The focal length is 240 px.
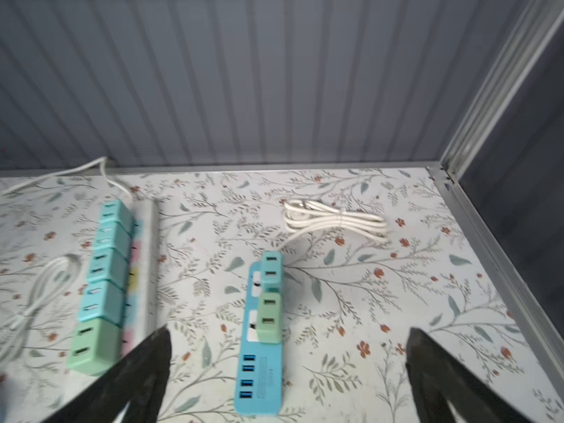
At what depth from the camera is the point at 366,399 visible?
0.267m

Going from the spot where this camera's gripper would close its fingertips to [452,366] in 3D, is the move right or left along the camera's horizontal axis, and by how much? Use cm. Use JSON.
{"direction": "right", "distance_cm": 5.1}

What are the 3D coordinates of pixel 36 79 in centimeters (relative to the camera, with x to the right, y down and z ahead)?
(-42.6, -21.7, 42.3)

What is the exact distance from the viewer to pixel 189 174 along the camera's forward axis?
51.0cm

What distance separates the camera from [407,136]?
496 mm

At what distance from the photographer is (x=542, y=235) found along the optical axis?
13.92 inches

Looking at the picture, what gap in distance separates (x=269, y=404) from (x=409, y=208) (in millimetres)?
363

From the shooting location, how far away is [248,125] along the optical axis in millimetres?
483

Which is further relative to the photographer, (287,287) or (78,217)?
(78,217)

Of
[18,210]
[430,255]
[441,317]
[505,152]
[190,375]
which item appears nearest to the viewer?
[190,375]

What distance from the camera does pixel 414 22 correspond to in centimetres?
35.1

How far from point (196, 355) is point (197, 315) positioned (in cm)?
4.6

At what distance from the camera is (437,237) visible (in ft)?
1.285

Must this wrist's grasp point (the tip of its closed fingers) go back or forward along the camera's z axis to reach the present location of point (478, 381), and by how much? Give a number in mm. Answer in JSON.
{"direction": "back", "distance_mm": 28}

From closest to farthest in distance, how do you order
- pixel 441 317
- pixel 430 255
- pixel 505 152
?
pixel 441 317, pixel 430 255, pixel 505 152

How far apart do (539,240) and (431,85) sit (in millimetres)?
295

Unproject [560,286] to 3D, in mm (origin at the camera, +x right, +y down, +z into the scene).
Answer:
(404, 102, 332)

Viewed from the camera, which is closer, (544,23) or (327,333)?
(327,333)

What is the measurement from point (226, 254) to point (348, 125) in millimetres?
337

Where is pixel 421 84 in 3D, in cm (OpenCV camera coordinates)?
(25.4, -21.7, 41.8)

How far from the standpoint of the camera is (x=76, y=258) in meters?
0.394

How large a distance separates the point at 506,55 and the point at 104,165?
2.515 ft

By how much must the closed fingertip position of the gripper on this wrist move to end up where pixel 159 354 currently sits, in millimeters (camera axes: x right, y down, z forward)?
(-45, -2, -10)

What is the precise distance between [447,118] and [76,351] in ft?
2.154

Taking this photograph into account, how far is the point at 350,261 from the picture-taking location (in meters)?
0.371

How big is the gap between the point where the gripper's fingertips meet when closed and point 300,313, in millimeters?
246

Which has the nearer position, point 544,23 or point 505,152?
point 544,23
